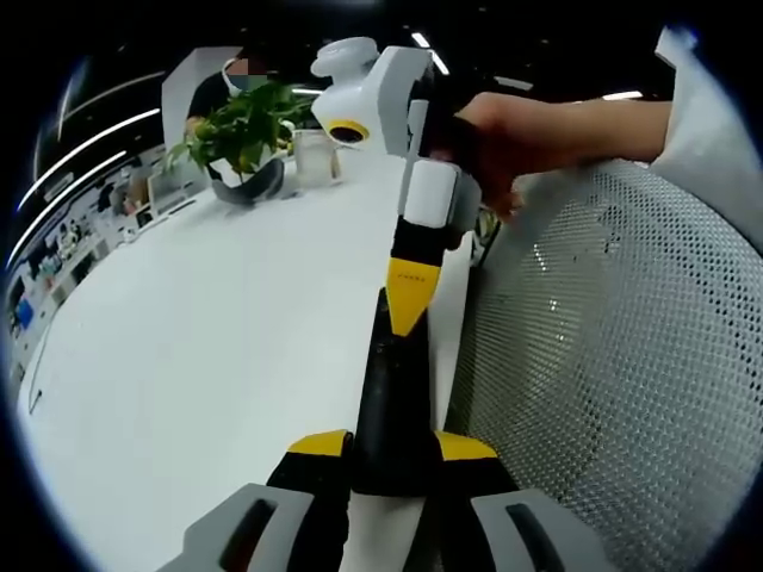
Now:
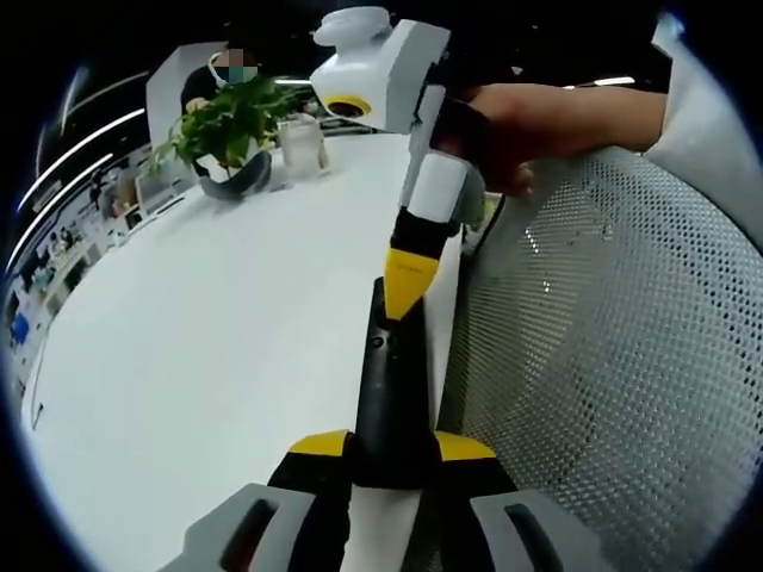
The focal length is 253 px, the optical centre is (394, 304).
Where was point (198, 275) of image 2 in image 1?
[207, 277]
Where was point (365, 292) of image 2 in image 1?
[370, 301]
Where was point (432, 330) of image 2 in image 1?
[435, 338]
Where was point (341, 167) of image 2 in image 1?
[353, 178]
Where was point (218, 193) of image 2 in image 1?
[231, 198]
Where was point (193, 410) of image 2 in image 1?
[196, 409]
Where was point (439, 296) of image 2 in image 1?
[443, 306]
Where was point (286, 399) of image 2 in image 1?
[291, 404]
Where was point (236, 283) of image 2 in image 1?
[245, 286]
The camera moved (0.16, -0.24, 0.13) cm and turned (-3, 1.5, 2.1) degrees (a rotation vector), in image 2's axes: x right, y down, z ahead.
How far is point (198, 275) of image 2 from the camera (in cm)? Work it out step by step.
Same point in image 1: (207, 277)
Lens distortion: too large to triangulate
Depth by eye ≈ 24.5 cm
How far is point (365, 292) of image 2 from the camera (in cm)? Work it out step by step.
Same point in image 1: (370, 301)
Lens distortion: small
Corrected for the turn = (370, 301) rotated by (3, -1.5, -2.1) degrees = (363, 289)
Parallax in y = 289 − 292 = -3 px, too small to triangulate
Depth by eye ≈ 21.5 cm
